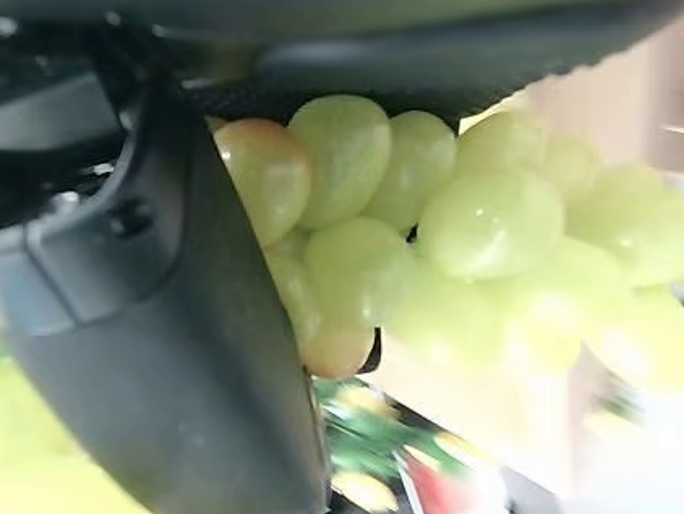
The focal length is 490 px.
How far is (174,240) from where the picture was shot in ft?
0.172

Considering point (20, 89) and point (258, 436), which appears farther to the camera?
point (258, 436)

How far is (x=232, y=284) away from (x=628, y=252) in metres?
0.087

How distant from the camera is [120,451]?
64 millimetres

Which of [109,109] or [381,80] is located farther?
[381,80]

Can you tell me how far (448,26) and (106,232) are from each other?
43 mm

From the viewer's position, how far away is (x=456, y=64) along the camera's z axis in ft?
0.211

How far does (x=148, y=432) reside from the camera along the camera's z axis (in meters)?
0.063

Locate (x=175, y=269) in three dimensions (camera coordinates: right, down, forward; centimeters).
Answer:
(-1.9, 0.1, 5.3)

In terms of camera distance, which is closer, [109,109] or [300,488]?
[109,109]

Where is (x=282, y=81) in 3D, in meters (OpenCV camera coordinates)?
(-0.008, -0.024, 0.066)

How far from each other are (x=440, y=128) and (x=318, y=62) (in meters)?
0.041

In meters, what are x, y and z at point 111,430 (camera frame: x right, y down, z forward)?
(-0.031, 0.024, 0.062)

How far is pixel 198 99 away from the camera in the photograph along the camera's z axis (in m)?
0.072

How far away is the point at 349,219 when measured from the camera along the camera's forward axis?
9.2 centimetres

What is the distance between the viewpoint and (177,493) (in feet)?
0.234

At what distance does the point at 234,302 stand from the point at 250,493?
0.036 meters

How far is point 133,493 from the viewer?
0.070 meters

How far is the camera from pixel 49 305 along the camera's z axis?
0.163ft

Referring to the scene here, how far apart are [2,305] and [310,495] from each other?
6.3 cm
